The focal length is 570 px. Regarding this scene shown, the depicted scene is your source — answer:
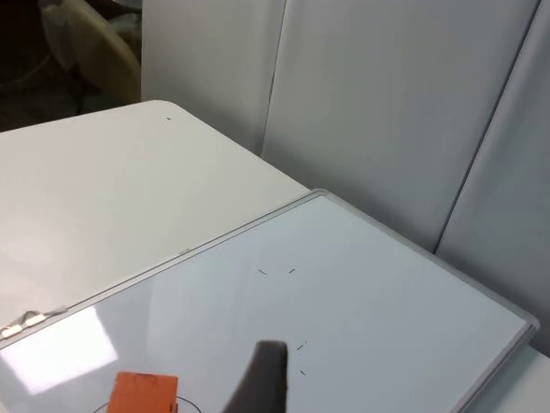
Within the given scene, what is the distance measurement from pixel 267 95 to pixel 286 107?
4.9 centimetres

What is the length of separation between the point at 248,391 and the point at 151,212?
2.544 ft

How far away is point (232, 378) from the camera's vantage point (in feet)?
1.992

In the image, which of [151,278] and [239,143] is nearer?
[151,278]

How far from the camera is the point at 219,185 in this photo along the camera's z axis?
0.945 m

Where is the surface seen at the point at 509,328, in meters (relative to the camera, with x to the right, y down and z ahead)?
(0.312, 0.163, 0.758)

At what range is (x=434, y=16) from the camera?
77.9 centimetres

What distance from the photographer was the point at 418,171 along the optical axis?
2.855 feet

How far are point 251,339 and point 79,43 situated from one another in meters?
1.889

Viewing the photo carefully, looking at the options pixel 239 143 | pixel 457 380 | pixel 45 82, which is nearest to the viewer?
pixel 457 380

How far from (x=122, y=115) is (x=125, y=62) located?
3.466 ft

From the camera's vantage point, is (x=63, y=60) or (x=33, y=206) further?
(x=63, y=60)

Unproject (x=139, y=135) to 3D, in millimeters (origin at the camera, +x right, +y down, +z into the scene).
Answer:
(-245, -129, 1038)

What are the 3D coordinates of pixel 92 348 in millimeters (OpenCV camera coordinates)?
(-196, 154, 611)

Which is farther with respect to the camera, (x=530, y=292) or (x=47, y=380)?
(x=530, y=292)

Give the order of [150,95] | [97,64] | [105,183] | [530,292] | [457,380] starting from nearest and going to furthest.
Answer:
1. [457,380]
2. [530,292]
3. [105,183]
4. [150,95]
5. [97,64]

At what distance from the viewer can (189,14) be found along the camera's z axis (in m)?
1.148

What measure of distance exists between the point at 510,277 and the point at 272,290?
0.346m

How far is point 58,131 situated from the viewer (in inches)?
39.36

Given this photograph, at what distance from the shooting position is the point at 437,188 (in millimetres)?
854

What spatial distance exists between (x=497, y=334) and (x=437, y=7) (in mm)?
437

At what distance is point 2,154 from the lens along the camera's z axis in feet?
2.967

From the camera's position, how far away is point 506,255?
2.644 ft
